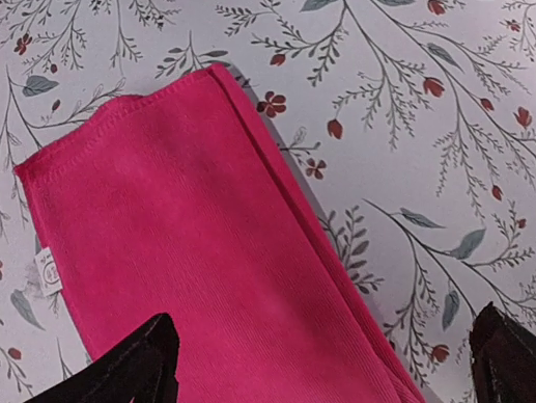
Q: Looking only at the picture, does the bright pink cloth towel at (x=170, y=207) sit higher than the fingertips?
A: Yes.
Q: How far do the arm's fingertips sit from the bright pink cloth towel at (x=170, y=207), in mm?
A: Approx. 116 millimeters.
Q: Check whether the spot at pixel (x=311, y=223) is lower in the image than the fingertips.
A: No.
